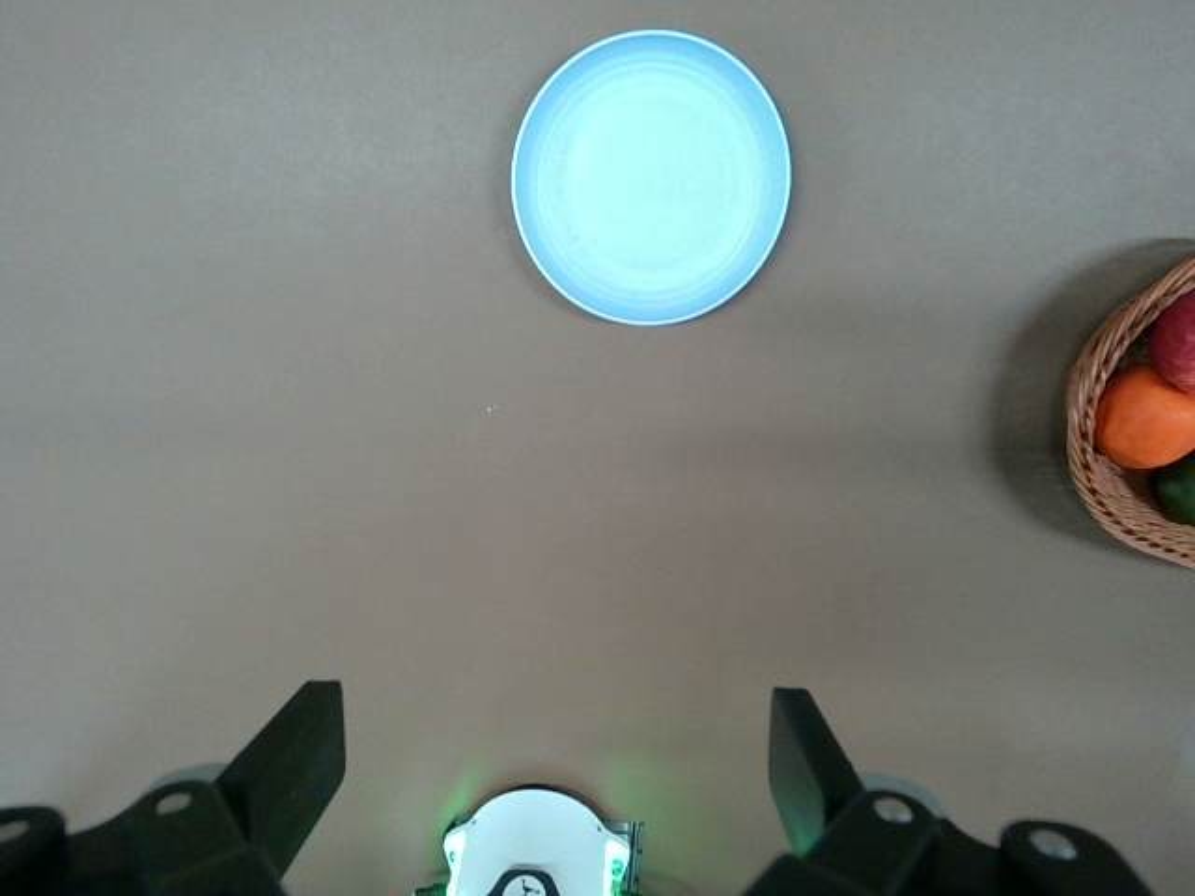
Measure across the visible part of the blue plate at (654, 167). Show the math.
True span ~ 19.8 cm
Edge pixels: (512, 177), (790, 177)
Apparent span = 790 - 512 = 278 px
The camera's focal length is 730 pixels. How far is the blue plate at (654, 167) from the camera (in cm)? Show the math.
Distance = focal length * true span / apparent span = 730 * 19.8 / 278 = 52.0 cm
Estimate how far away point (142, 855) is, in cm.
9.4
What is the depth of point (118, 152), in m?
0.539
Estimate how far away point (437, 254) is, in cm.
55.7
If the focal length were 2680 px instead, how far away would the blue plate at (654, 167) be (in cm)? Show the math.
Distance = focal length * true span / apparent span = 2680 * 19.8 / 278 = 190.9 cm
